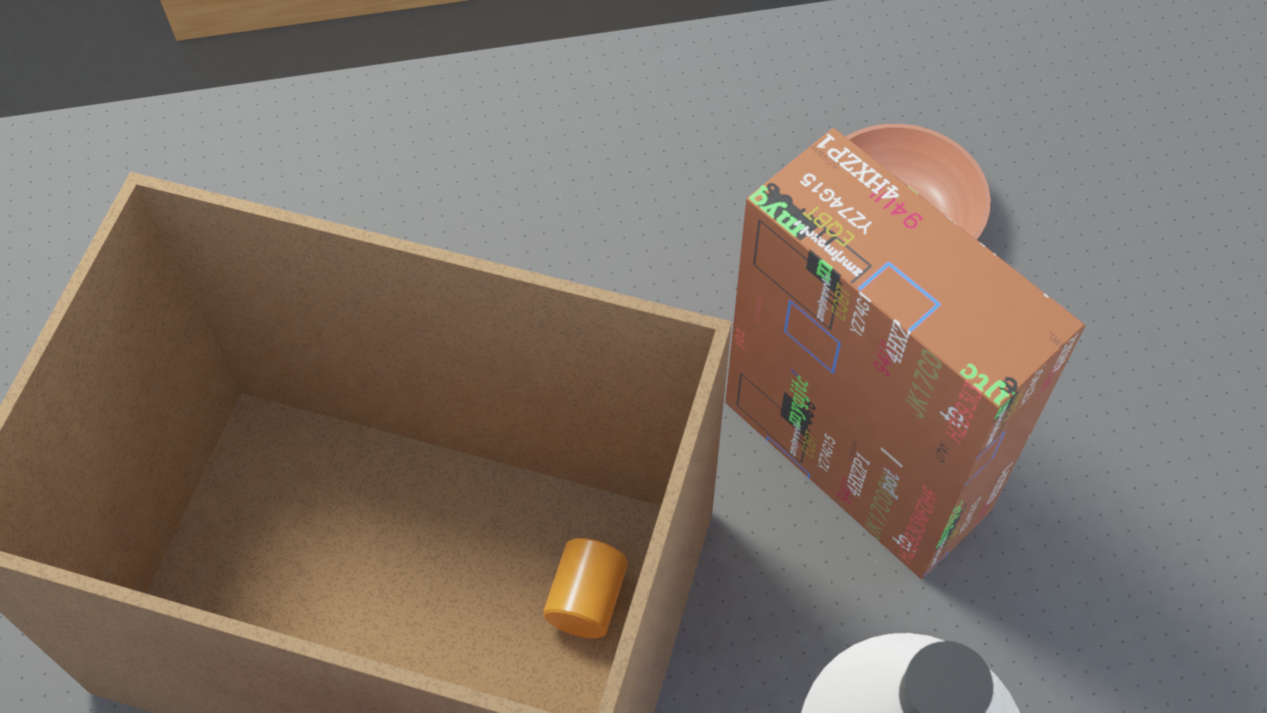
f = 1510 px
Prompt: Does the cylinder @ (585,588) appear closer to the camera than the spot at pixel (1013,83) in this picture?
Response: yes

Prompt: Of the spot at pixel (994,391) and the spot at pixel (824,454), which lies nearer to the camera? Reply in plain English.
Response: That would be the spot at pixel (994,391).

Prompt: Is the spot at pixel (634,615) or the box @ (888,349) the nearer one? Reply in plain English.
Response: Should be the spot at pixel (634,615).

